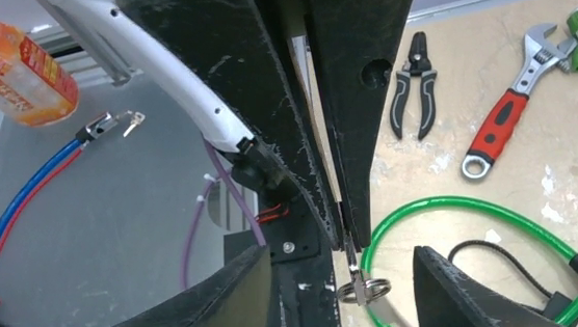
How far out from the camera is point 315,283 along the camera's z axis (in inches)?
19.76

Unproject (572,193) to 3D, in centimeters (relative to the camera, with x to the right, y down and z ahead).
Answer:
(31.4, 3.3, 46.2)

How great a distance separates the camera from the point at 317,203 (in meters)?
0.146

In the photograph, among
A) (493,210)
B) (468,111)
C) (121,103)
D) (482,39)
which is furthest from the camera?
(121,103)

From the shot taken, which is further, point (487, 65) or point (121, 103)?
point (121, 103)

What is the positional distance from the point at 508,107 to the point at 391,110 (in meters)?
0.145

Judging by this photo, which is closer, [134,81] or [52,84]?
[52,84]

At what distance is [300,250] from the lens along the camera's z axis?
0.520 m

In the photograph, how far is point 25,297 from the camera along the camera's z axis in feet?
1.993

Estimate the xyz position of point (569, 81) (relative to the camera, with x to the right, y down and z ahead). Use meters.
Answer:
(0.352, -0.104, 0.529)

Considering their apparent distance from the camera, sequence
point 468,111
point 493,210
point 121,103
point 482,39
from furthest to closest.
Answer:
point 121,103
point 482,39
point 468,111
point 493,210

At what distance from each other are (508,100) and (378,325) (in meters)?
0.311

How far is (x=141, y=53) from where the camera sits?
1.252ft

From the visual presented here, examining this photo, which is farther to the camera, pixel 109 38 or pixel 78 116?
pixel 78 116

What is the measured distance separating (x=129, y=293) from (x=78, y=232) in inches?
5.07

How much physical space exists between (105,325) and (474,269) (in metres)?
0.430

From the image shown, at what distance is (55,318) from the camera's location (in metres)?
0.579

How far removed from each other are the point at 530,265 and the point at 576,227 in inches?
2.61

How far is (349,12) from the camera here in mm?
89

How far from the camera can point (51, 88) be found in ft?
2.297

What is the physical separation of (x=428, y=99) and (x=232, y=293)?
521 mm

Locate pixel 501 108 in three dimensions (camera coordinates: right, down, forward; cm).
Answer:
(25.9, -6.7, 52.3)

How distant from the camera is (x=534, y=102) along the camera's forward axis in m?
0.529
